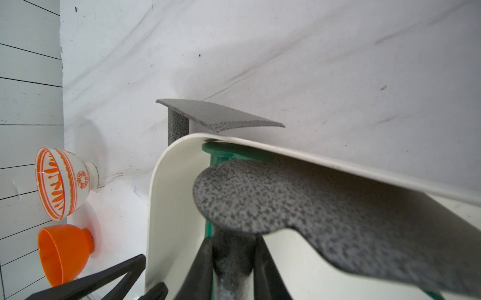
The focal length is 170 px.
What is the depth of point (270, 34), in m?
0.154
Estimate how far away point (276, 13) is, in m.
0.150
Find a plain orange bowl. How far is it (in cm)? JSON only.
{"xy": [63, 254], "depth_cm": 29.1}
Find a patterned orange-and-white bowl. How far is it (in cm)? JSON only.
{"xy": [63, 181], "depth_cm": 25.0}
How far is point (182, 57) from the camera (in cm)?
20.3
